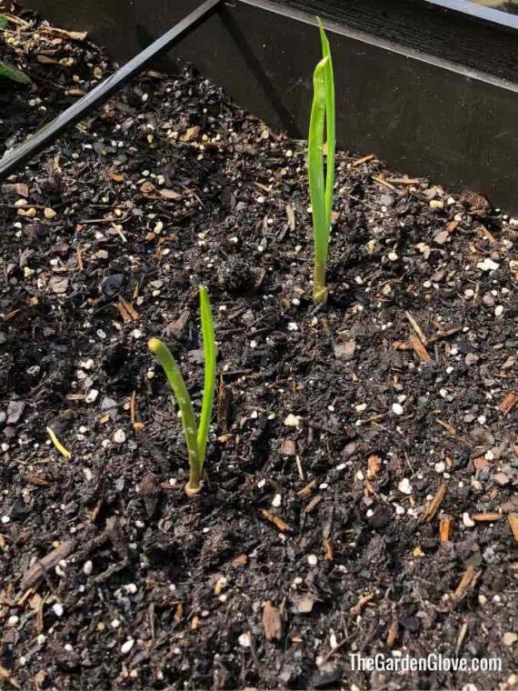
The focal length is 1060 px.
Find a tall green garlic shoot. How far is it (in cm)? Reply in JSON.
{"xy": [315, 164], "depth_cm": 52.0}
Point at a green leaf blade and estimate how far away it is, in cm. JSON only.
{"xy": [318, 162], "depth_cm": 51.9}
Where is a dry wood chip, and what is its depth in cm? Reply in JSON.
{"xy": [47, 564], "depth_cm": 52.5}
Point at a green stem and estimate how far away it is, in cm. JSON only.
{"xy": [208, 373], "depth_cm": 47.8}
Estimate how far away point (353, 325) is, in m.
0.61
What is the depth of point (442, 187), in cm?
67.2
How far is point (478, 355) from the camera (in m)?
0.60
